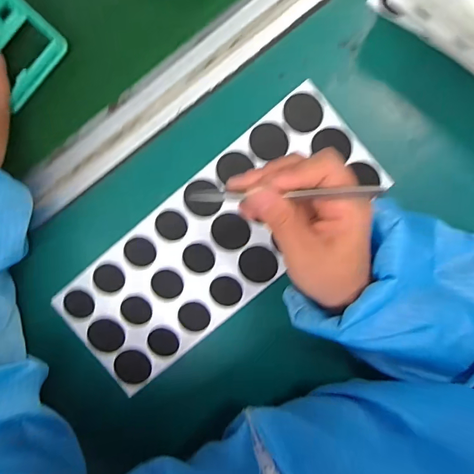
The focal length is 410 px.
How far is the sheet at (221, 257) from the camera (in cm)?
36.1
